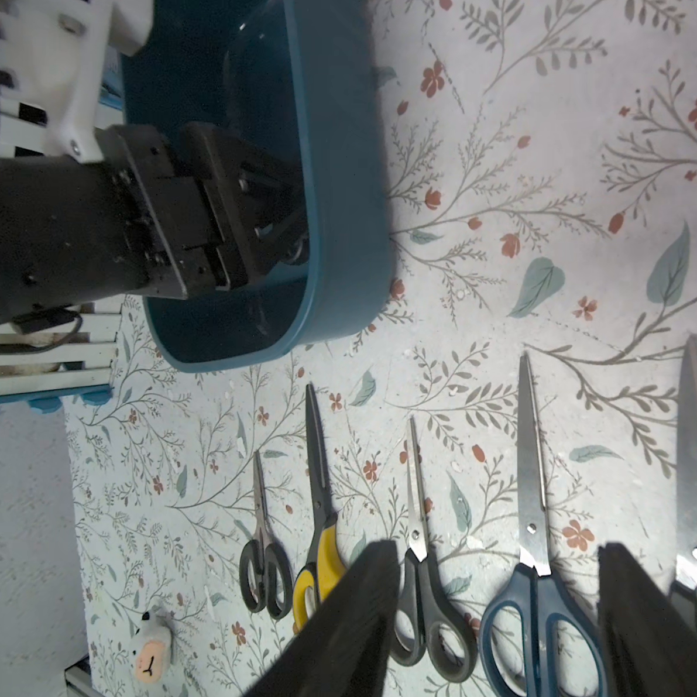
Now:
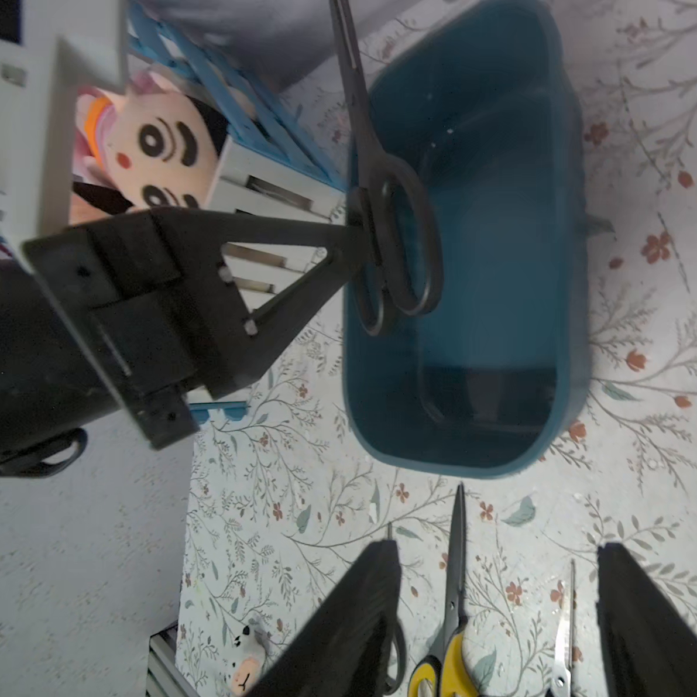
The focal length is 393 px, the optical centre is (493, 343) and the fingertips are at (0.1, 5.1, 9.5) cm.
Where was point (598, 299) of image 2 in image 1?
[394, 149]
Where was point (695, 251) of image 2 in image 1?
[463, 71]
